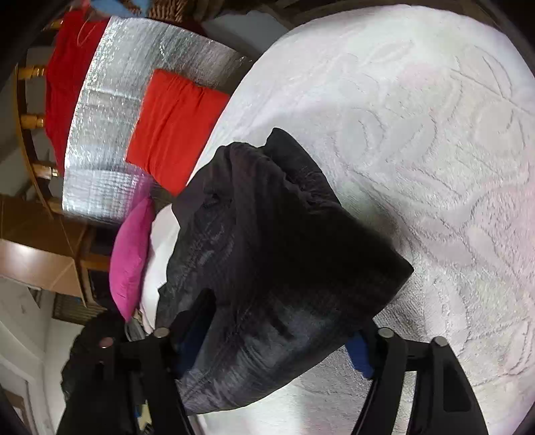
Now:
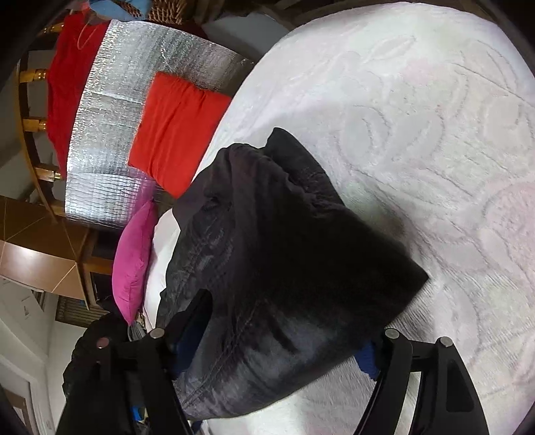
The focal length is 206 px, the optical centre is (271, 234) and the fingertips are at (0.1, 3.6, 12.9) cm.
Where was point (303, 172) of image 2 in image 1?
[301, 172]
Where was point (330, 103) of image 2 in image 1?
[328, 104]
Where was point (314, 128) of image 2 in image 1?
[313, 129]
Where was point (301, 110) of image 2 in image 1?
[299, 110]
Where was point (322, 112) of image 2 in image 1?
[320, 114]
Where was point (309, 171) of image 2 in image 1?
[306, 170]
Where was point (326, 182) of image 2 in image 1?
[323, 181]
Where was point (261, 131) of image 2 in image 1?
[260, 129]
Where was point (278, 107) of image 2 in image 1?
[277, 106]
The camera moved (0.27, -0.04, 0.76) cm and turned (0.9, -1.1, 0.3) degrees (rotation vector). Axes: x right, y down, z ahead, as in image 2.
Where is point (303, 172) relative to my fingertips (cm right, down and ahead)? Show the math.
Same point in image 1: (301, 172)
Lens distortion: small
Without the rotation = (301, 172) rotated by (-0.9, 1.1, -0.3) degrees = (305, 175)
Parallax in y = 175 − 172 = 3 px, too small to triangulate
Estimated depth ≈ 15.3 cm
Right of the camera ≈ 2.5 cm
Down from the camera ≈ -4.8 cm
From the fingertips = (right, down, depth) − fingertips = (2.5, -4.8, 15.3) − (0.1, 3.6, 12.9) = (2.4, -8.4, 2.4) cm
Would the fingertips close on that exact spot? no
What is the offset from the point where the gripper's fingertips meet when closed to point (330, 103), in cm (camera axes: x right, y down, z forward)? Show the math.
Same point in image 1: (328, 104)
Lens distortion: too large to triangulate
Estimated depth ≈ 16.3 cm
Right of the camera ≈ 5.7 cm
Down from the camera ≈ -12.7 cm
From the fingertips = (right, down, depth) − fingertips = (5.7, -12.7, 16.3) − (0.1, 3.6, 12.9) = (5.6, -16.3, 3.4) cm
Would the fingertips close on that exact spot? no
